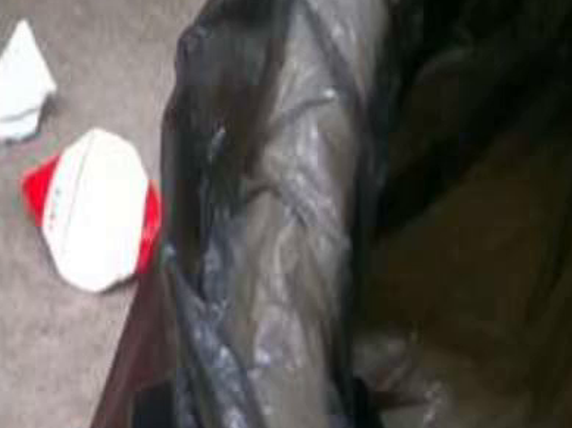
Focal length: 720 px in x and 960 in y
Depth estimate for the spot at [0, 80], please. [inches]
27.0 inches.
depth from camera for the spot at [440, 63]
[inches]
7.5 inches.
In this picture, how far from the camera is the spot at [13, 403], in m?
0.482 meters.
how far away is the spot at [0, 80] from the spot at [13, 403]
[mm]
295 millimeters.
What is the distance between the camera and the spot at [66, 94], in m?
0.736 meters.
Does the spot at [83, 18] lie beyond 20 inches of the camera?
Yes.
